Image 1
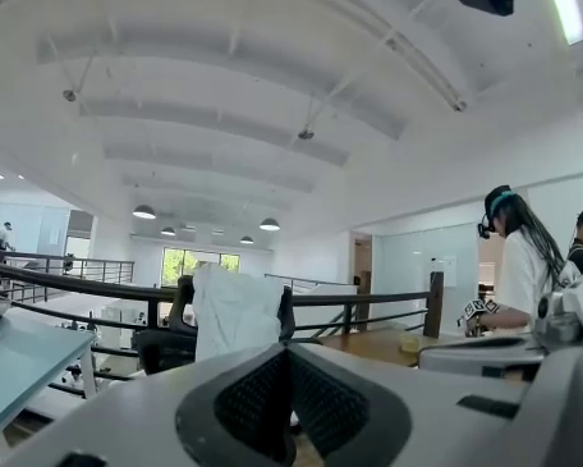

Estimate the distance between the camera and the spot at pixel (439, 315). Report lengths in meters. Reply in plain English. Somewhere near 2.10 meters.
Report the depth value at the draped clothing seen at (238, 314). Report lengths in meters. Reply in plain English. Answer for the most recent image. The camera is 0.33 meters from the draped clothing seen at (238, 314).
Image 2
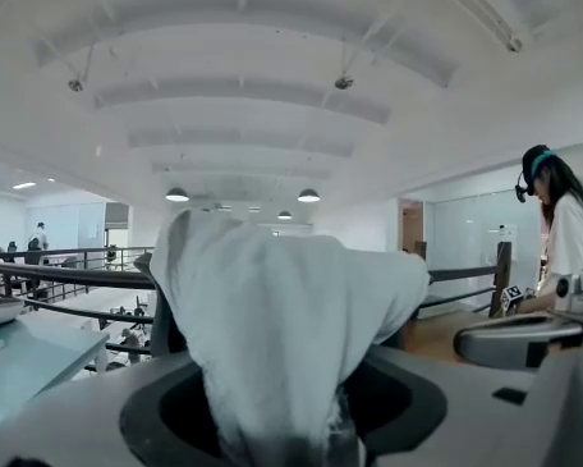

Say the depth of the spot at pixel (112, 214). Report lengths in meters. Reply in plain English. Roughly 4.37 meters.
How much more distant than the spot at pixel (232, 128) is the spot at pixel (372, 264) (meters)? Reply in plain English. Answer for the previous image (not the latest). 1.66 meters more distance.
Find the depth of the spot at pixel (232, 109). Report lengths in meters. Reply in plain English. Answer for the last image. Depth: 3.24 meters.
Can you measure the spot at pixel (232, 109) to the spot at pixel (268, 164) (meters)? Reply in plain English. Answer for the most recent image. The distance is about 1.91 meters.
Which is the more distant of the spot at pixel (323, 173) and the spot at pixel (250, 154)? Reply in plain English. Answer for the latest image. It's the spot at pixel (323, 173).
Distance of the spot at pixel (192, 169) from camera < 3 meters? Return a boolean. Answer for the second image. false
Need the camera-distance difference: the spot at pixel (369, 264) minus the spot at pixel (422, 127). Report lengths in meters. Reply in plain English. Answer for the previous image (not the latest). Around 2.39 meters, I think.
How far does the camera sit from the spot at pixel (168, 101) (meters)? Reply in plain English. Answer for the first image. Somewhere near 2.58 meters.
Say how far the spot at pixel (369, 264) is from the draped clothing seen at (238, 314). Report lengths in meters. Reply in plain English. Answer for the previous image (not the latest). Approximately 5.18 meters.
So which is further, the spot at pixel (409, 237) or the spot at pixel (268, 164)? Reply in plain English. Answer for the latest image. The farther one is the spot at pixel (268, 164).
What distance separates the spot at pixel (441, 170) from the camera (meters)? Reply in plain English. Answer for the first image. Its depth is about 2.37 meters.
